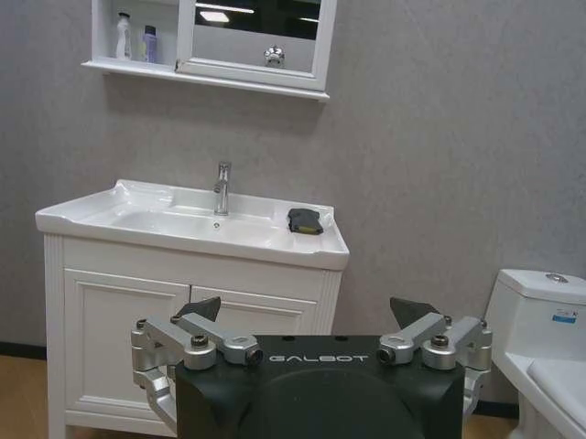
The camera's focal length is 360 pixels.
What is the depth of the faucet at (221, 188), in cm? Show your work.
True size ≈ 18.5 cm
Opposite edges: (220, 215), (223, 161)
Apparent size = √((223 - 220)² + (215 - 161)²) = 54 px
Depth = focal length · true size / apparent size = 360 · 18.5 / 54 = 123.3 cm
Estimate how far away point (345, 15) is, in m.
1.127
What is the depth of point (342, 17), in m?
1.128
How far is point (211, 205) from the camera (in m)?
1.257
